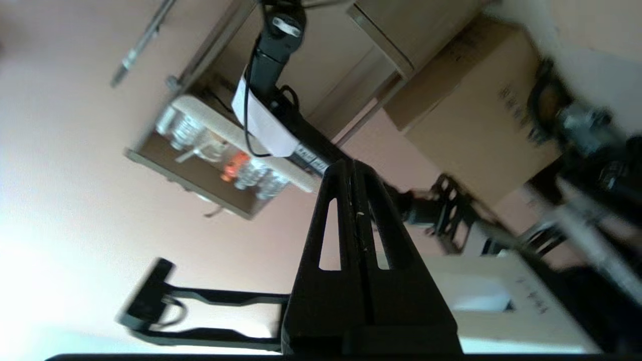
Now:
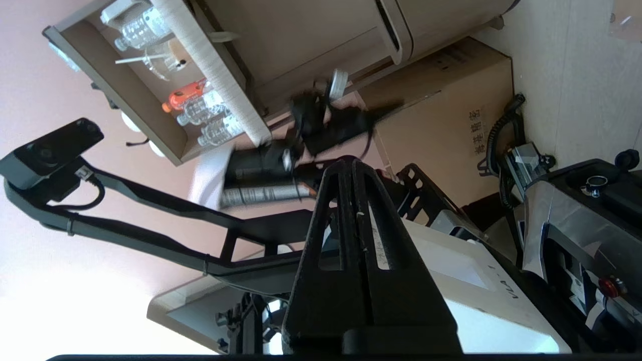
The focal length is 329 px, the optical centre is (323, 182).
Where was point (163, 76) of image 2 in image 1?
[213, 159]
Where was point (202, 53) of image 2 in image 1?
[235, 137]
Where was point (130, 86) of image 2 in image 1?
[194, 171]
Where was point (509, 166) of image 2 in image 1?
[561, 132]
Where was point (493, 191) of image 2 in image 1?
[556, 156]
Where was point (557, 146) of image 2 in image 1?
[606, 101]
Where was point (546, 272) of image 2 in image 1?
[616, 248]
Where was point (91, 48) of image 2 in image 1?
[158, 154]
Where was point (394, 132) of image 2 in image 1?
[426, 137]
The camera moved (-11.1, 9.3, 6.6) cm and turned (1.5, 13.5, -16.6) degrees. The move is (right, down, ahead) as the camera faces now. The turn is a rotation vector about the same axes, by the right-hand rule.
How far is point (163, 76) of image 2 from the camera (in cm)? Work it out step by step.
In image 1: (213, 159)
Lens distortion: small
Without the rotation = (213, 159) rotated by (-1.5, -13.5, 16.6) degrees = (131, 120)
Disparity in y = 120 - 76 = 44 px
Pixels from centre = 120 - 182 = -62 px
Depth = (focal length * move down - pixels from centre * move ahead) / disparity = (329 * 9.3 - (-62) * 6.6) / 44 = (3059.7 - (-409.2)) / 44 = 3468.9 / 44 = 78.8 cm
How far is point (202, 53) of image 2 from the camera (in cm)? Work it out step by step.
In image 1: (235, 137)
Lens distortion: small
Without the rotation = (235, 137) rotated by (-1.5, -13.5, 16.6) degrees = (164, 105)
Disparity in y = 105 - 53 = 52 px
Pixels from centre = 105 - 182 = -77 px
Depth = (focal length * move down - pixels from centre * move ahead) / disparity = (329 * 9.3 - (-77) * 6.6) / 52 = (3059.7 - (-508.2)) / 52 = 3567.9 / 52 = 68.6 cm
